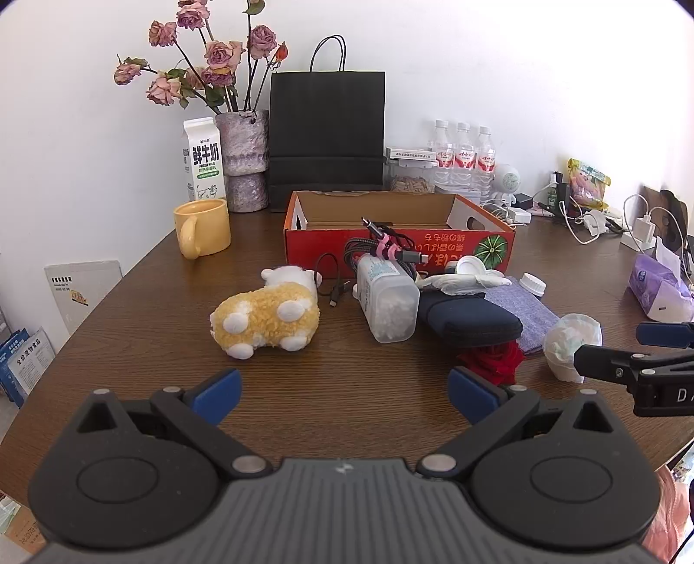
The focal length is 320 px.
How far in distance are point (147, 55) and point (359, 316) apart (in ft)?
2.947

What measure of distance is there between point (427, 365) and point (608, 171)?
3.628 ft

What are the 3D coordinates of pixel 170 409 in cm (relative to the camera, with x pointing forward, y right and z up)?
(7.8, -5.0, -3.4)

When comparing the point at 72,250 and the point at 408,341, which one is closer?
the point at 408,341

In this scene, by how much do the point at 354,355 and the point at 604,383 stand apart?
0.891 feet

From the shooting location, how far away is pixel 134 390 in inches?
9.69

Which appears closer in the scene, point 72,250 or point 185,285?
point 185,285

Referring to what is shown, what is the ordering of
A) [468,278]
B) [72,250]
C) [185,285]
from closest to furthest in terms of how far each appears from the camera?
[468,278] < [185,285] < [72,250]

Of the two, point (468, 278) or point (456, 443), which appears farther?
point (468, 278)

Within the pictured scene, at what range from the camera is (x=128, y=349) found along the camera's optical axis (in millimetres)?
296

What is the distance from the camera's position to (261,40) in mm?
473

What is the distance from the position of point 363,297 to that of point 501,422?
10.65 inches

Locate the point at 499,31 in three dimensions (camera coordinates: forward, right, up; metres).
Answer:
(0.606, 0.428, 0.718)

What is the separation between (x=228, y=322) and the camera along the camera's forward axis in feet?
0.893

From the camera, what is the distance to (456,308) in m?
0.275

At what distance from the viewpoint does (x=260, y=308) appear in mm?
284

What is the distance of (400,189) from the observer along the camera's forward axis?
713 mm

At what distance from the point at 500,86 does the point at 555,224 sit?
41.4cm

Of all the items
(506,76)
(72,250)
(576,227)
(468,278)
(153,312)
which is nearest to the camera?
(468,278)

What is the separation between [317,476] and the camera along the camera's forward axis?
55mm

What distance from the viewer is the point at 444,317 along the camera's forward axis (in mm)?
263

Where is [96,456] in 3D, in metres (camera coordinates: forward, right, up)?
(0.048, -0.055, -0.036)

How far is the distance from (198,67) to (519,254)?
0.792 meters
